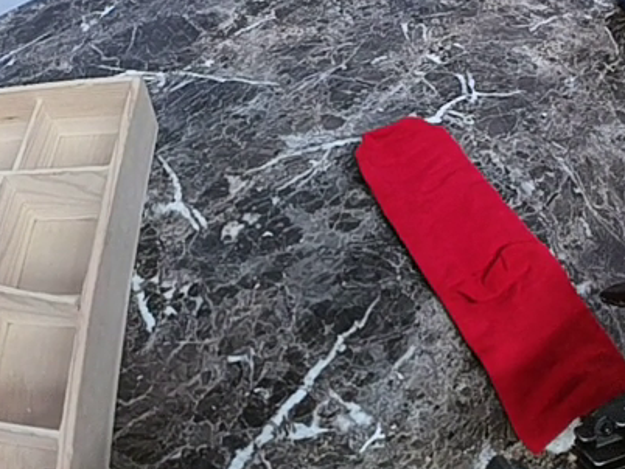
1. how far between the point at 100,187 and the point at 495,356
[cm]
24.6 centimeters
2. Could you estimate how far the point at 605,28 is from the camera, in cm?
45.1 centimeters
3. Next, the distance between the point at 512,19 and the point at 303,107. [cm]
23.2 centimeters
4. ok so the point at 61,452 and the point at 100,187, which one is further away from the camera in this shot
the point at 100,187
5. What is the distance between the camera and the point at 303,107, in cm?
38.4 centimeters
6. From this vantage point, how far off is the point at 512,19, in cm?
44.9 centimeters
7. Give me the range from the camera to the point at 204,131. [cm]
37.1 centimeters
